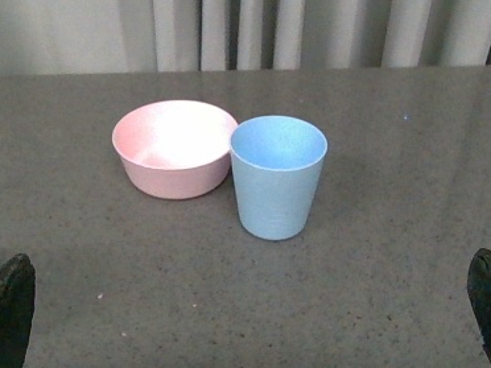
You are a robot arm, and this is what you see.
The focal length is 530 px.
Can you tell me if the pink bowl at x=172, y=143 is right or left of the cup at x=277, y=149 in this shot?
Answer: left
Does the cup at x=277, y=149 span more than 30 mm in width? (yes/no)
Answer: yes
